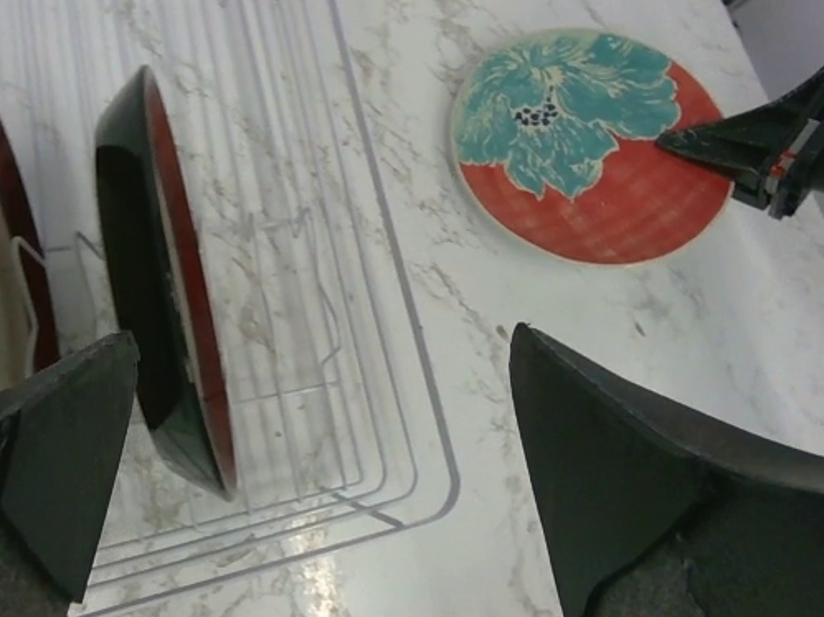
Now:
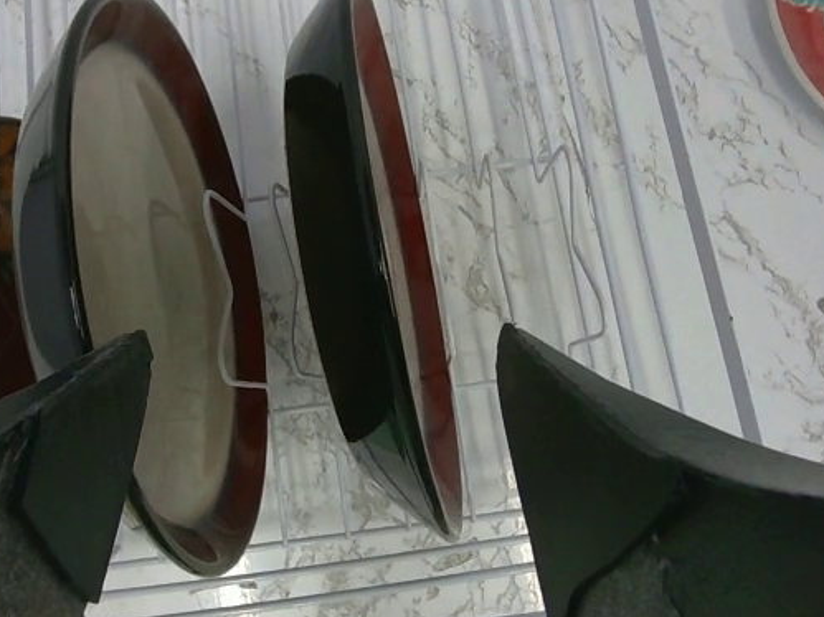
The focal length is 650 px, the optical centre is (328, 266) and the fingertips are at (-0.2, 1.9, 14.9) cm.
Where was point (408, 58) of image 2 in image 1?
[190, 136]
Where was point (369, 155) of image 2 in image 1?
[160, 214]
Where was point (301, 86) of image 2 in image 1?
[109, 155]
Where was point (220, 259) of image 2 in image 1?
[27, 299]
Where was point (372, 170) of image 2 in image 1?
[163, 227]
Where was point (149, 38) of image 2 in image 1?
out of view
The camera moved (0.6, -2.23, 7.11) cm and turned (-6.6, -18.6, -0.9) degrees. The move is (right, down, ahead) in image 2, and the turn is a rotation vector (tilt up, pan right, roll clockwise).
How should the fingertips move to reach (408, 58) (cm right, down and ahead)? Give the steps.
Same point in image 1: (190, 136)
Lens distortion: small
With the camera's turn undone = (190, 136) rotated by (6.6, 18.6, 0.9) degrees = (405, 57)
Shift in x = 405 - 408 = -3 px, too small to triangulate
Depth by eye: about 37.5 cm
Right of the camera = (x - centre x) * depth / focal length = (408 - 328) * 37.5 / 650 = 4.6 cm
Down from the camera = (y - centre y) * depth / focal length = (58 - 266) * 37.5 / 650 = -12.0 cm
From the fingertips = (right, down, depth) - fingertips = (4.6, -12.0, 37.5) - (-0.2, 1.9, 14.9) = (4.8, -13.9, 22.6) cm
If I closed now, would that point be between the fingertips? no
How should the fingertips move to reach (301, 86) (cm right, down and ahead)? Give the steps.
Same point in image 1: (109, 155)
Lens distortion: small, but the point shifts too little to triangulate reliably
Depth by eye: about 17.0 cm
Right of the camera = (x - centre x) * depth / focal length = (301 - 328) * 17.0 / 650 = -0.7 cm
Down from the camera = (y - centre y) * depth / focal length = (86 - 266) * 17.0 / 650 = -4.7 cm
From the fingertips = (right, down, depth) - fingertips = (-0.7, -4.7, 17.0) - (-0.2, 1.9, 14.9) = (-0.5, -6.6, 2.1) cm
If I closed now, would that point be between the fingertips? no
